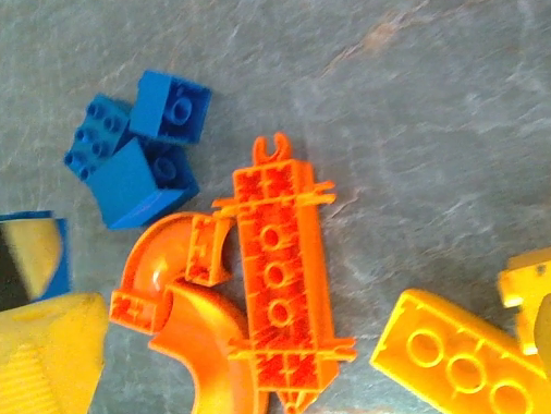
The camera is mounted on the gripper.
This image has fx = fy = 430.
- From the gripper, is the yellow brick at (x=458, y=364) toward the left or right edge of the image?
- right
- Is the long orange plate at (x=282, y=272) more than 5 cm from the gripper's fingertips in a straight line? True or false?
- true
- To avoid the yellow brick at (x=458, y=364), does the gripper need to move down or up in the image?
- up
